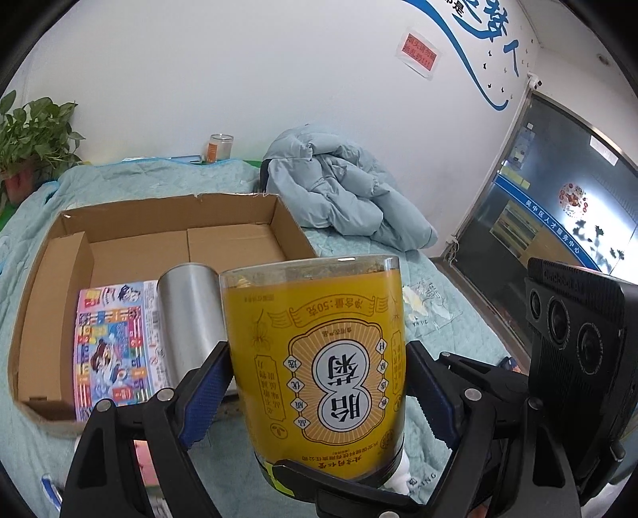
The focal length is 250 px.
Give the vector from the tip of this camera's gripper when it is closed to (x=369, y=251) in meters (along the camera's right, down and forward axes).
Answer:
(0.135, -0.102, 0.517)

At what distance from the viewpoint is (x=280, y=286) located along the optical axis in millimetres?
79

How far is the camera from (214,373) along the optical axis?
3.71 inches

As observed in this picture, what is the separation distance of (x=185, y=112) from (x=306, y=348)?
991mm

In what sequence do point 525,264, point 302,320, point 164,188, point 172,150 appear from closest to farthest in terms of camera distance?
point 302,320 < point 164,188 < point 172,150 < point 525,264

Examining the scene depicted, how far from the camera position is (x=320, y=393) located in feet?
0.257

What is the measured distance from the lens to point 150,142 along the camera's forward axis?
666 millimetres

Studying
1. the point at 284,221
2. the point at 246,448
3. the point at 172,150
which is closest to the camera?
the point at 246,448

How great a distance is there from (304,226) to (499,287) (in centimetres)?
258.4

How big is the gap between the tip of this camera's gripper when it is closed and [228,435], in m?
0.226

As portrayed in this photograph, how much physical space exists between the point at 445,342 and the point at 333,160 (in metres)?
0.528

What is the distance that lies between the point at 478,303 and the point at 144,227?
2.898 meters

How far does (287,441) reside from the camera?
0.080m

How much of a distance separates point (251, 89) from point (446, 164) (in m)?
1.538

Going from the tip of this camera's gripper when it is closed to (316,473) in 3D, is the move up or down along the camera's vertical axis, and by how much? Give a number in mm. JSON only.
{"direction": "down", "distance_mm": 37}

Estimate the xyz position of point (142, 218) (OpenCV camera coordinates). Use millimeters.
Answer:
(-354, -116, 393)

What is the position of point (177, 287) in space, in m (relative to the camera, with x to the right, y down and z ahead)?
(-0.173, 0.013, 0.265)

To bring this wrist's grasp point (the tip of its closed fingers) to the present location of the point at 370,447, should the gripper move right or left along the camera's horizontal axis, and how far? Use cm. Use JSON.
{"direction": "right", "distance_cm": 2.2}

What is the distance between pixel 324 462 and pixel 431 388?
0.053 m

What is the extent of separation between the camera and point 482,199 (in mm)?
2192

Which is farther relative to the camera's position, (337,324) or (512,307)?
(512,307)

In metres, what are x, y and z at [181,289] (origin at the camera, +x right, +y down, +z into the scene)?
(-0.166, 0.016, 0.264)

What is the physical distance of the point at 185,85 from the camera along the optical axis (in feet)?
1.896

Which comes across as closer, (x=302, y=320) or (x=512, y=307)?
(x=302, y=320)

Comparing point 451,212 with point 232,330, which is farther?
point 451,212

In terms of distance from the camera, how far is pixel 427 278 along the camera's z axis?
2.129ft

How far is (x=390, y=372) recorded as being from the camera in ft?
0.290
